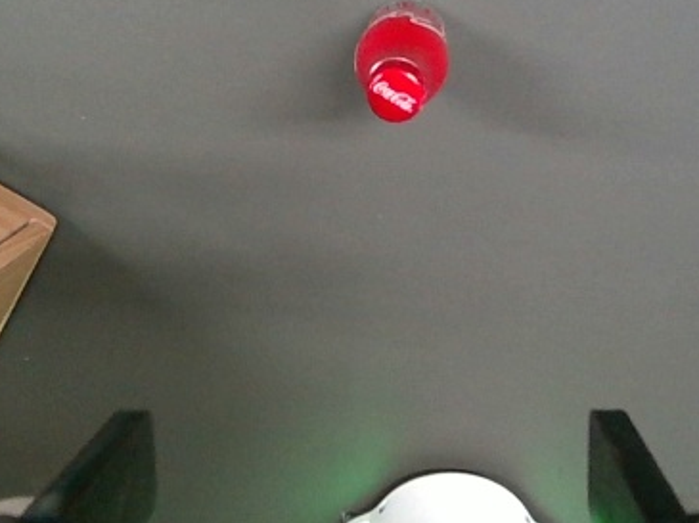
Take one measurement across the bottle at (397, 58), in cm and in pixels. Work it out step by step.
Real size ~ 5.0 cm
Edges: (360, 40), (444, 82)
Size in pixels = sqrt((444 - 360)**2 + (82 - 40)**2) = 94 px
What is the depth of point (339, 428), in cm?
61.0
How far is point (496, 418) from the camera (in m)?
0.606
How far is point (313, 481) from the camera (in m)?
0.628
